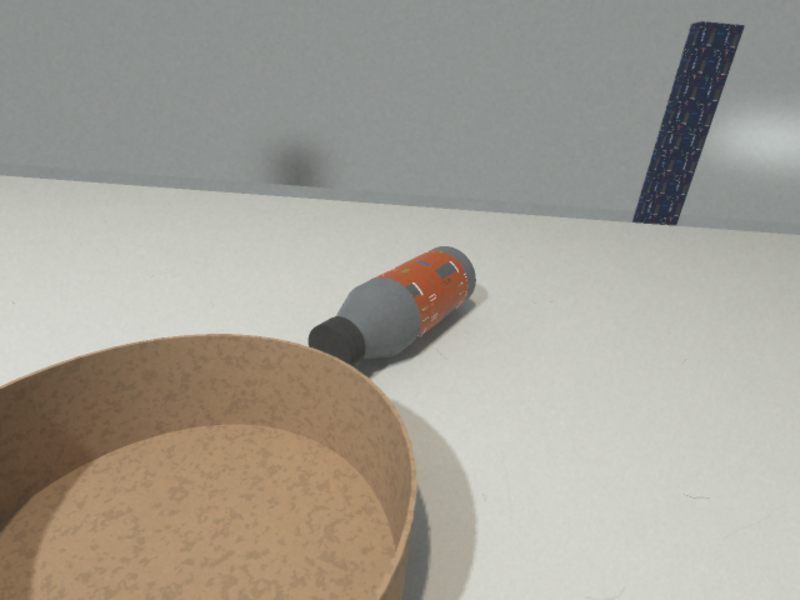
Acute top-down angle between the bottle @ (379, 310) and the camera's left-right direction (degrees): 58
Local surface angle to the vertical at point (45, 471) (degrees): 1
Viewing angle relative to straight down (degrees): 65
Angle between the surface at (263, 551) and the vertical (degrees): 90
